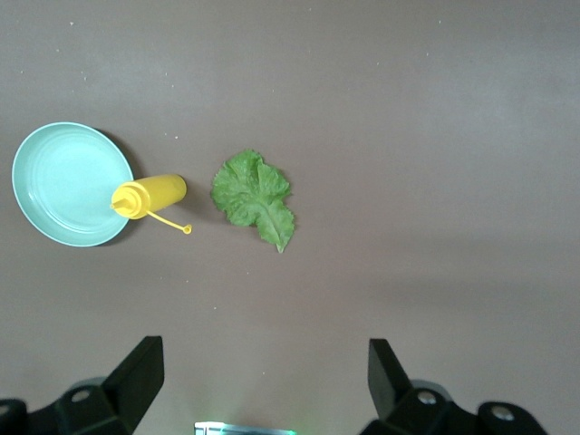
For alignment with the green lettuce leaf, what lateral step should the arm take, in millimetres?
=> left by 44
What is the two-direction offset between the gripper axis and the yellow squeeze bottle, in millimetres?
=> left by 169, up by 58
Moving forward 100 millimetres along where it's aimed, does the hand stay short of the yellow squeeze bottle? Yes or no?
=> Yes.
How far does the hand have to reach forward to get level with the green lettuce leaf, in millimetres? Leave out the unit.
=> 400
